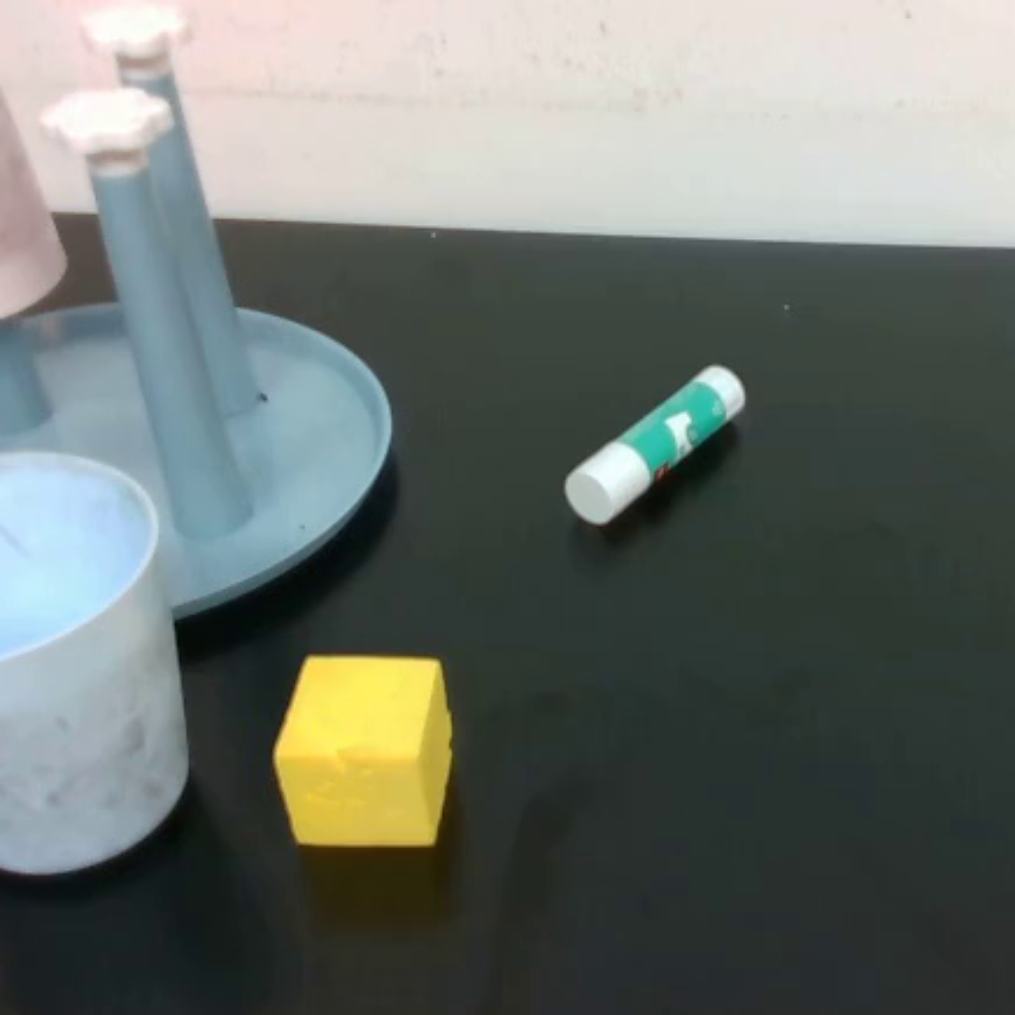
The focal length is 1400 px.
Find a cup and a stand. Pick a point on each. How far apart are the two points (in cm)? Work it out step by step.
Cup: at (64, 664), depth ≈ 28.5 cm
Stand: at (287, 445), depth ≈ 43.8 cm
Offset across the image ≈ 5.8 cm
Depth offset = 43.8 − 28.5 = 15.3 cm
Distance = √(offset across the image² + depth offset²) = √(5.8² + 15.3²) = 16.4 cm
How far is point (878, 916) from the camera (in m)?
0.319
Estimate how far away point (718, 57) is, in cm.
52.2
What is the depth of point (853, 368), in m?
0.489
